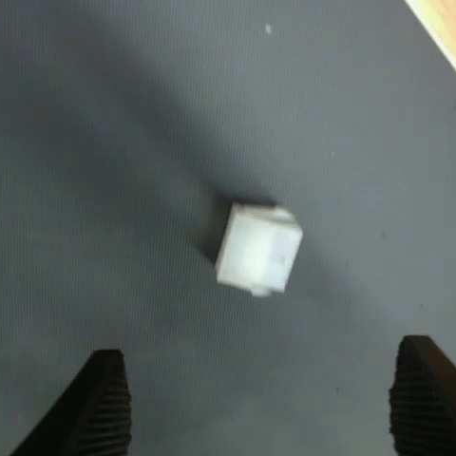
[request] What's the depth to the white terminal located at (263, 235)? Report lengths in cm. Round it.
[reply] 19 centimeters
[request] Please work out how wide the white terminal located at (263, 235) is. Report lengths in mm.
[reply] 24 millimeters
